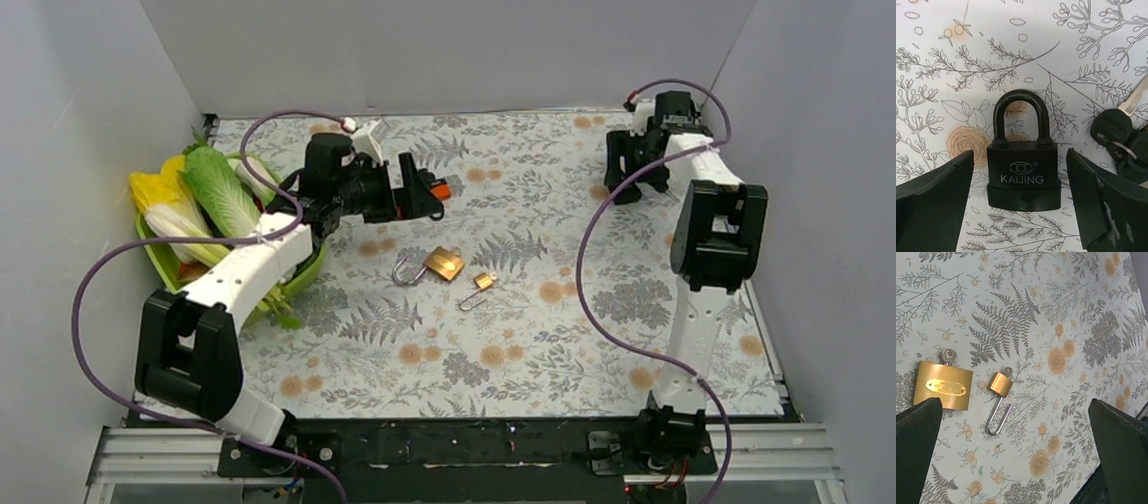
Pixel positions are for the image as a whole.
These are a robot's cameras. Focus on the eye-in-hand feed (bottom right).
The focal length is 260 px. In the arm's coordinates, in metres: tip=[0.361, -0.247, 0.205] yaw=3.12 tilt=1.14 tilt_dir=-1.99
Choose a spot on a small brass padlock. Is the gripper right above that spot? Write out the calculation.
Small brass padlock: at (1000, 386)
Where the gripper would land: (913, 404)
Gap right in the image ≈ 0.110 m
Gap up in the image ≈ 0.025 m
Image right, in the arm's axes = (cos(yaw), sin(yaw)) = (cos(3.12), sin(3.12)) = (-1.000, 0.022)
Image up, in the arm's axes = (-sin(yaw), cos(yaw)) = (-0.022, -1.000)
Move = gap right × image right + gap up × image up = 0.110 × (-1.000, 0.022) + 0.025 × (-0.022, -1.000) = (-0.111, -0.023) m
Target = tip + move = (0.361, -0.247) + (-0.111, -0.023) = (0.250, -0.270) m
Length of the move = √((-0.111)² + (-0.023)²) = 0.113 m
Lined up (within 0.02 m)? 0.113 ≥ 0.02, so no
